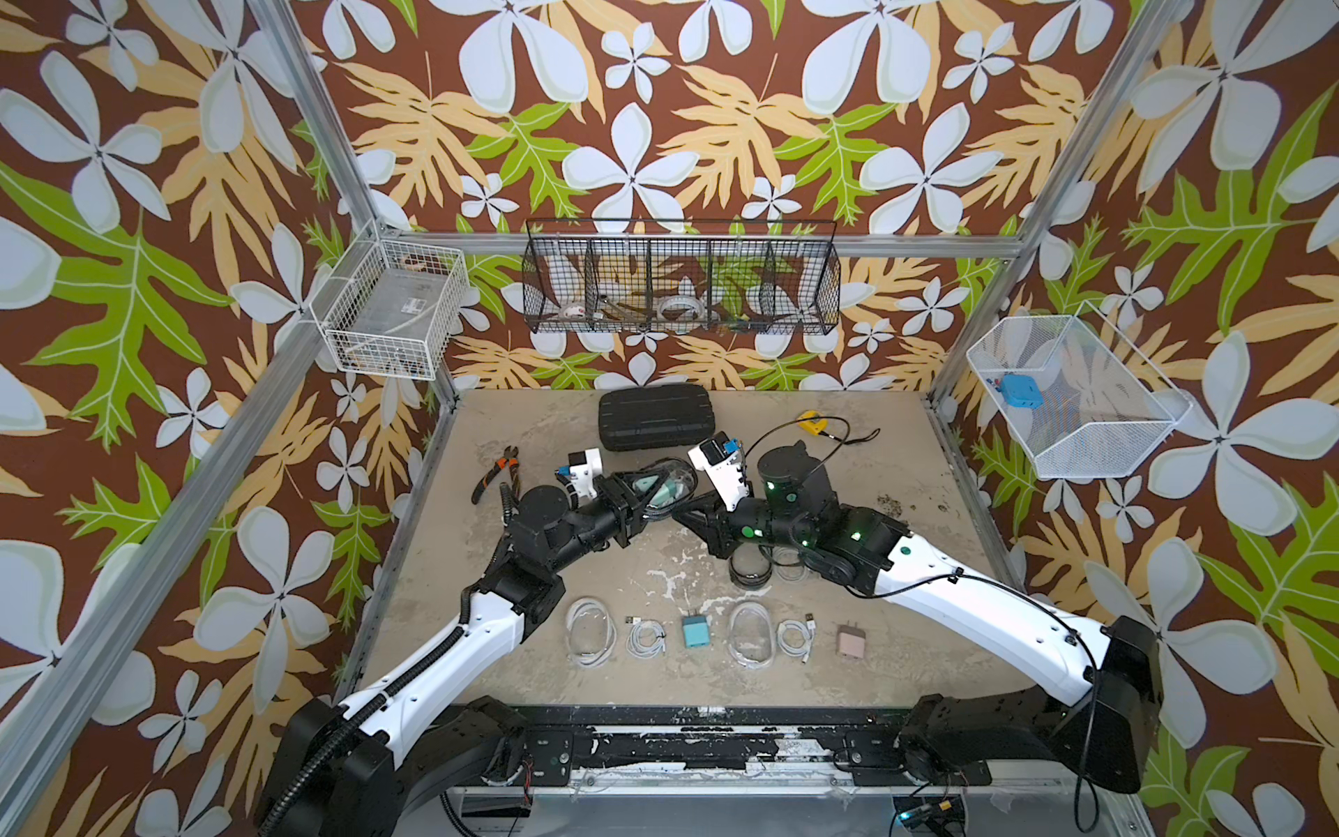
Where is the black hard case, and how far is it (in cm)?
(629, 418), 111.7 cm
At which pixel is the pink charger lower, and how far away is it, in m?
(851, 639), 0.855 m
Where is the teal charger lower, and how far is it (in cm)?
(696, 629), 86.4 cm
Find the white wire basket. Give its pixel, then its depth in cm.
(394, 309), 87.0 cm
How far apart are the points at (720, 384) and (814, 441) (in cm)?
26.8
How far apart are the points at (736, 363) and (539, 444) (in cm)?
49.3
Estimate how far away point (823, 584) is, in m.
0.927
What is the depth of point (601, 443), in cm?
111.3
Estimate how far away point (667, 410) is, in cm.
113.0
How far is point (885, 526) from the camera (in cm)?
54.1
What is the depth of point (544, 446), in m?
1.136
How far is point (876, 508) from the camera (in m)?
1.043
